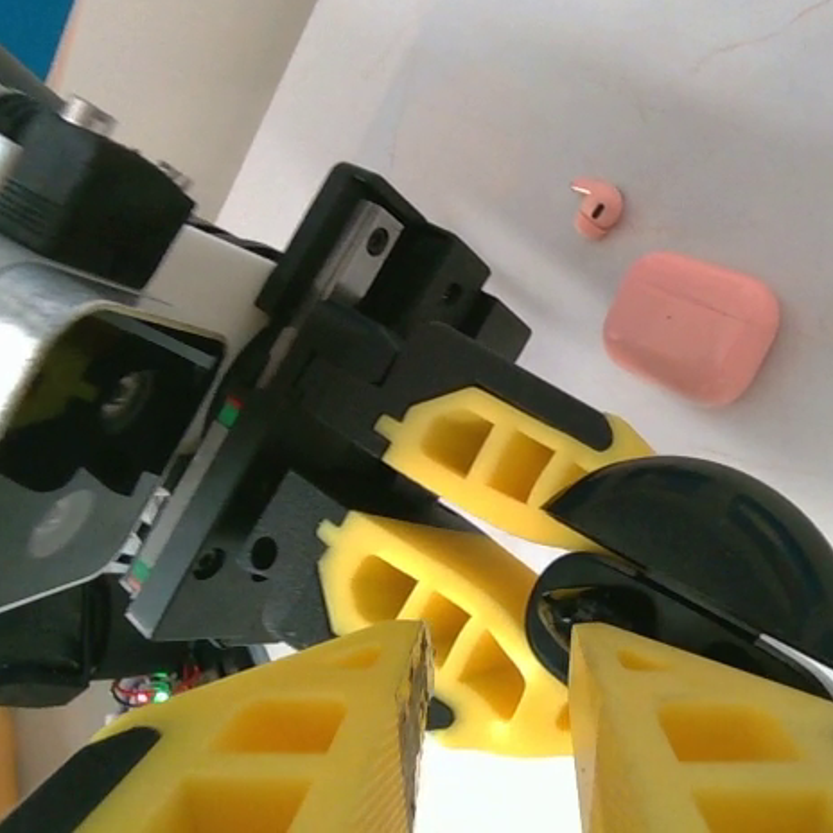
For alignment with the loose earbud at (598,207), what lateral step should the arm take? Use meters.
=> 0.040 meters to the right
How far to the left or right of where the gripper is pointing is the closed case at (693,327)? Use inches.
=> 2.5 inches to the right
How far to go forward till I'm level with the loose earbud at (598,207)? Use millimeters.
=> 215 millimeters
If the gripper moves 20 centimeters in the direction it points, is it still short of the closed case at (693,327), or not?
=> no
